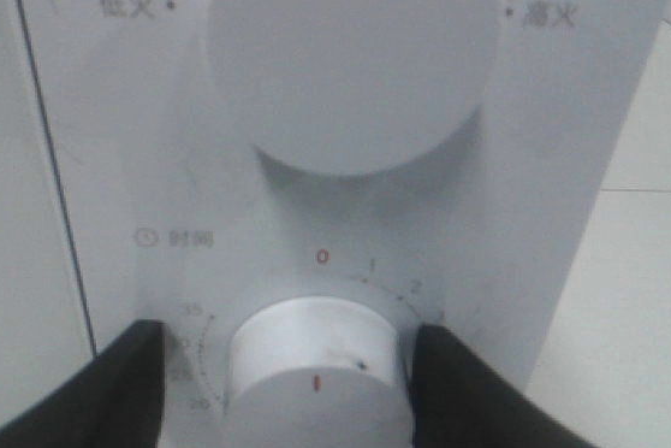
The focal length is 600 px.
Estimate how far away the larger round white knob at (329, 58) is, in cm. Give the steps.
Actual size ≈ 3.5 cm
Edges: (207, 58), (494, 58)
Size in pixels = 494 - 207 = 287 px
Depth = focal length · actual size / size in pixels = 600 · 3.5 / 287 = 7.3 cm
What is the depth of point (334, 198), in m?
0.103
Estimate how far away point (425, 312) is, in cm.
11.7
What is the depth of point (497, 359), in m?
0.125
